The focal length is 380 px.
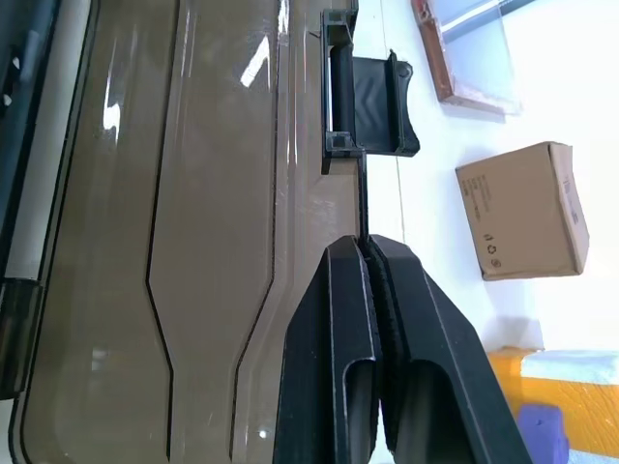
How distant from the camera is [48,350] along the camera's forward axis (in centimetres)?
11.1

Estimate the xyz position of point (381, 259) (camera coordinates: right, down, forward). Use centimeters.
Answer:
(1.5, 0.6, 7.6)

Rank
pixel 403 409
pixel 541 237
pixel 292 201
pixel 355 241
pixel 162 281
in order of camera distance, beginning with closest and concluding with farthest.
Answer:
1. pixel 403 409
2. pixel 355 241
3. pixel 162 281
4. pixel 292 201
5. pixel 541 237

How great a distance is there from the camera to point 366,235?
92mm

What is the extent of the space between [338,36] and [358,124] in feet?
0.092

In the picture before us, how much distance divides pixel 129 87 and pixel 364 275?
12.4 centimetres

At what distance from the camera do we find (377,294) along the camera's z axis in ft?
0.229

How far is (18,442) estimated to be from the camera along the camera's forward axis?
102 mm

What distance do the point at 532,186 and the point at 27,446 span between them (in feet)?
1.273

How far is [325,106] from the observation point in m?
0.113

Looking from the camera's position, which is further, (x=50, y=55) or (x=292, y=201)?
(x=292, y=201)

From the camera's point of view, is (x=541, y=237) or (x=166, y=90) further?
(x=541, y=237)

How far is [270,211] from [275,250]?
0.062ft

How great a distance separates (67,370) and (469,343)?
0.112m

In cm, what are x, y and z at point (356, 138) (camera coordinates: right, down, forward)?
(1.5, -2.6, 10.8)

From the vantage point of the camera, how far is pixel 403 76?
12.0 cm

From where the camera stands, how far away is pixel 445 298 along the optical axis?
7.0 cm

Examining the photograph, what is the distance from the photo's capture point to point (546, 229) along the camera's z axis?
33.8 centimetres

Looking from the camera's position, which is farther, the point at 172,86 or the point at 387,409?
the point at 172,86

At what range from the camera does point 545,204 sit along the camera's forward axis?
1.108ft

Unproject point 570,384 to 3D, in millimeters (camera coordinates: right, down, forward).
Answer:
(197, 113, 279)

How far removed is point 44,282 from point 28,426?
0.040 metres

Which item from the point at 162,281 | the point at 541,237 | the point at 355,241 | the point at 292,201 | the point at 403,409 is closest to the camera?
the point at 403,409
